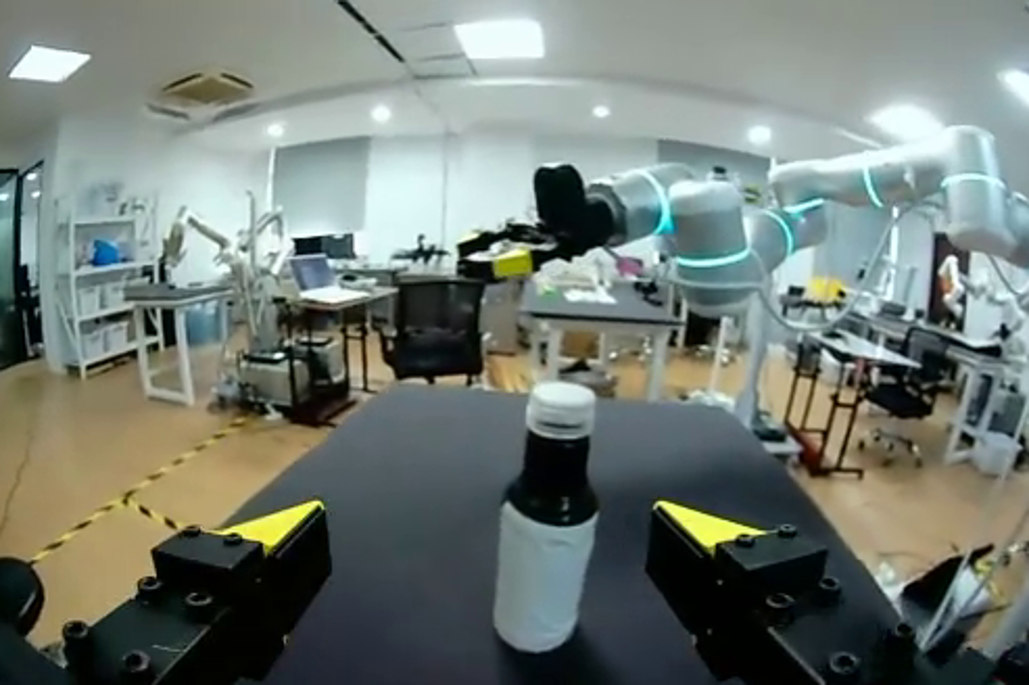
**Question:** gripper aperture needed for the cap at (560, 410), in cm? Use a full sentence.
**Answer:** For the cap at (560, 410), the width is 4 centimetres.

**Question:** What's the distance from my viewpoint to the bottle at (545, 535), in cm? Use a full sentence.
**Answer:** From the lens, the bottle at (545, 535) is about 24 centimetres away.

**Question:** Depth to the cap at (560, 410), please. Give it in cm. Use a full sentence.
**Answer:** The z-distance from the camera to the cap at (560, 410) is 24 centimetres.

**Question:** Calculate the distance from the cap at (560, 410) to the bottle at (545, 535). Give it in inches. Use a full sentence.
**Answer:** The distance separating the cap at (560, 410) and the bottle at (545, 535) is roughly 3 inches.

